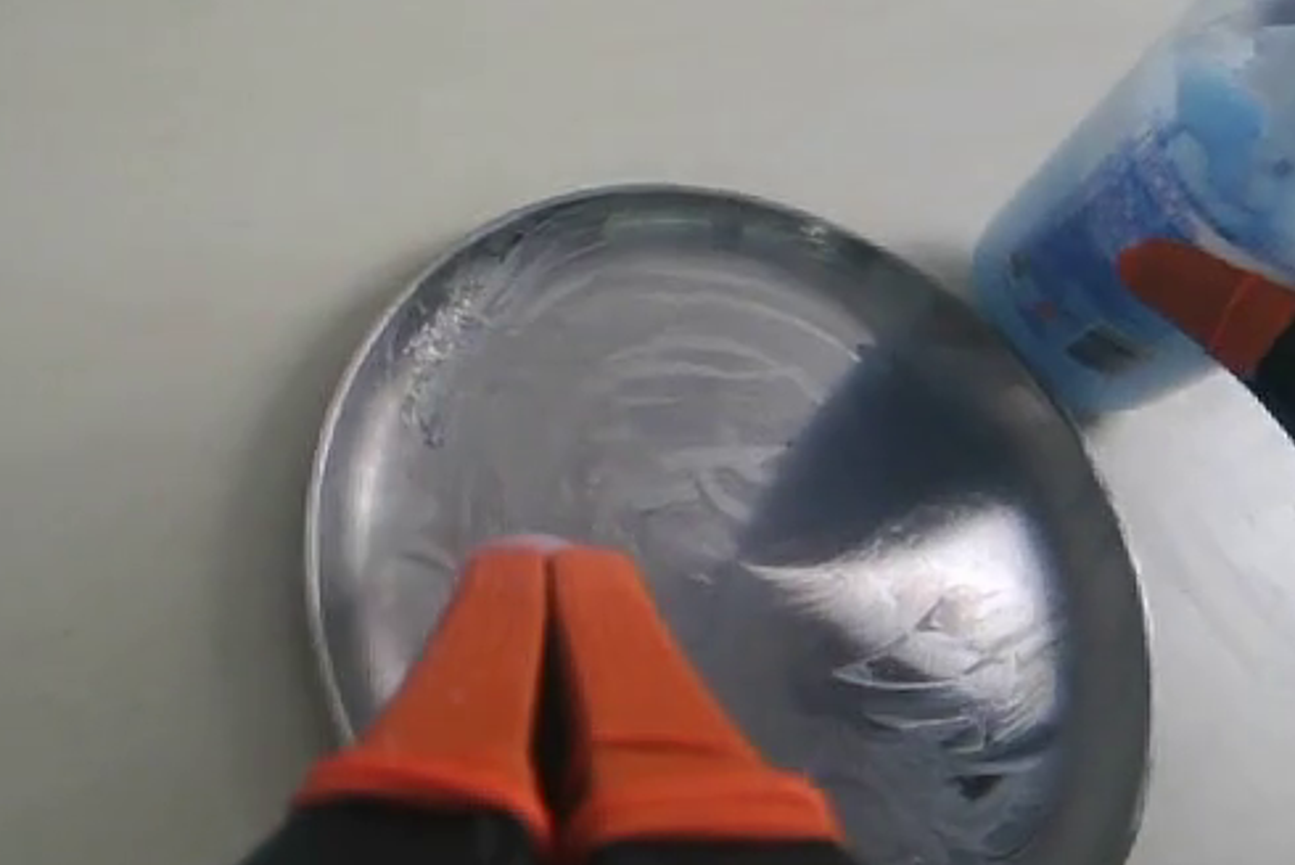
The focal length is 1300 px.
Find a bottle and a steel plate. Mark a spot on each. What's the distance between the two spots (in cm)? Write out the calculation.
Bottle: pixel (1246, 141), depth ≈ 35.4 cm
Steel plate: pixel (704, 384), depth ≈ 42.2 cm
Gap across the image ≈ 15.4 cm
Depth gap = 42.2 − 35.4 = 6.8 cm
Total distance = √(gap across the image² + depth gap²) = √(15.4² + 6.8²) = 16.8 cm
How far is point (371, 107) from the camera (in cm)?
45.8
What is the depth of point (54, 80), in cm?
43.2
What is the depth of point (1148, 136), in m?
0.379
